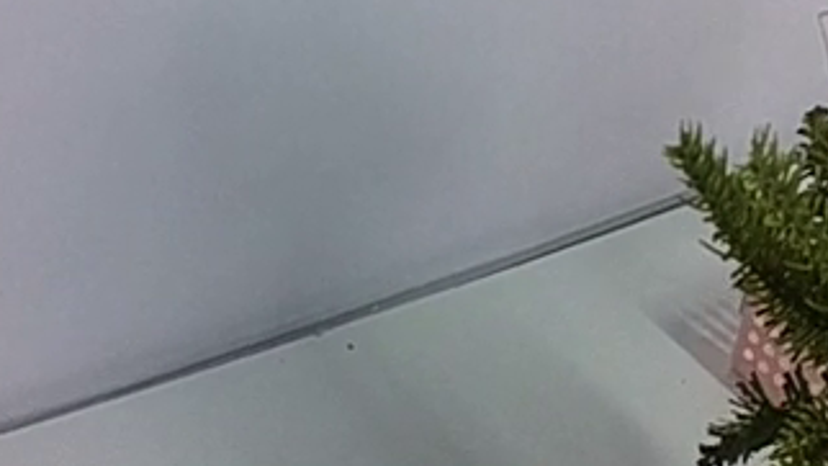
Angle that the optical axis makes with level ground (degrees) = 35
